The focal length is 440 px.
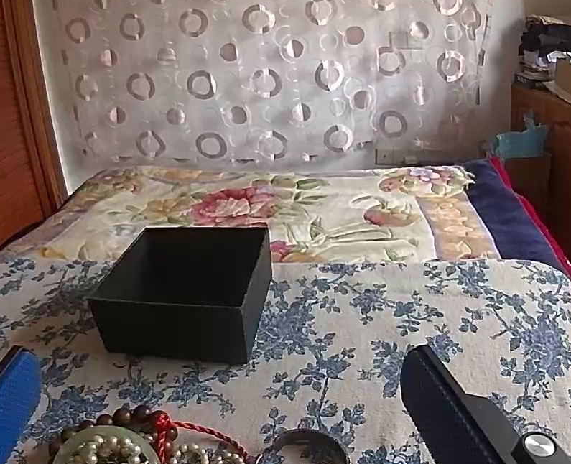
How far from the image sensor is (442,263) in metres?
0.446

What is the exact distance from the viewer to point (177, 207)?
1.361 meters

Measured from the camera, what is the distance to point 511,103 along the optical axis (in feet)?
6.691

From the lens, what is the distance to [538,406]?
0.265 metres

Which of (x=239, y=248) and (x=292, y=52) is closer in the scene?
(x=239, y=248)

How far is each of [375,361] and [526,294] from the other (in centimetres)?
17.7

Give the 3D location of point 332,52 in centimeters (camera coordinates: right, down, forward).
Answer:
(25.0, -86.7, 203.0)

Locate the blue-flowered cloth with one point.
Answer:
(446, 348)

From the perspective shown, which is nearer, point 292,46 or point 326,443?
point 326,443

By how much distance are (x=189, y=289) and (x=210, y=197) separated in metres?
1.022

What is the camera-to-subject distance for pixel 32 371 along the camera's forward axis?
94 mm

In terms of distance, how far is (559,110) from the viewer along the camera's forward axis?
1.587 m

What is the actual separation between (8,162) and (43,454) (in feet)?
4.046

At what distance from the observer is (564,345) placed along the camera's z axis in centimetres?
31.5

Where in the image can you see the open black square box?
(185,294)

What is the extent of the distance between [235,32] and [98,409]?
204.2 centimetres

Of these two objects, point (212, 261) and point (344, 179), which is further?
point (344, 179)

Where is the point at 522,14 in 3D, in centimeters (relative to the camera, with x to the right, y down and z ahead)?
(126.3, -109.0, 184.3)

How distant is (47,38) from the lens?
6.584 ft
